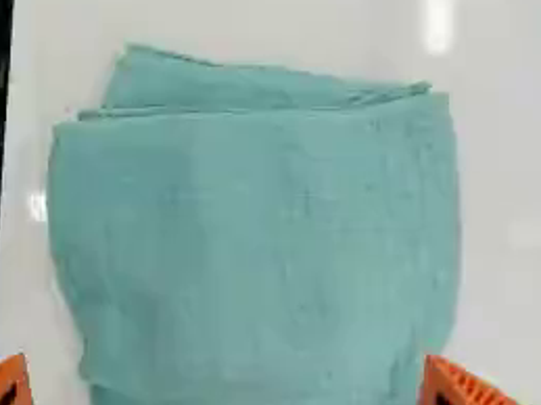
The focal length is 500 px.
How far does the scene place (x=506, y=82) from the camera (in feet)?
0.920

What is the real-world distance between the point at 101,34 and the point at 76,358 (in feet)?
0.519

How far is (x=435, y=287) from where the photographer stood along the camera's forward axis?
239 millimetres

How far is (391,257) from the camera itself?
0.777 ft

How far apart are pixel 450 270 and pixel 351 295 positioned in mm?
48

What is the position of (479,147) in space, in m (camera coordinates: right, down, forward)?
(0.105, -0.027, 0.271)

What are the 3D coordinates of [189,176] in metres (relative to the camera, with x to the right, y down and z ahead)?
(-0.037, -0.011, 0.226)

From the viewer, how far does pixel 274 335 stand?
22.0 cm

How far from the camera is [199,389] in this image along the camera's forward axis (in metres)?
0.210

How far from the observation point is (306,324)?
0.224 m

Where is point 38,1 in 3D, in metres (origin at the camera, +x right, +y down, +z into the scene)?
(-0.116, -0.100, 0.251)

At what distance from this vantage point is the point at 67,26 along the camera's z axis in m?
0.250

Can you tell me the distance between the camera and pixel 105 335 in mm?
209

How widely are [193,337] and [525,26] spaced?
0.775 ft

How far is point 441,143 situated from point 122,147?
5.83 inches

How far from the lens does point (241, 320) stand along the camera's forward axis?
217mm

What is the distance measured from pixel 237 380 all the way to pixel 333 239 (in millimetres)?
77

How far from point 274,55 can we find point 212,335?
143mm
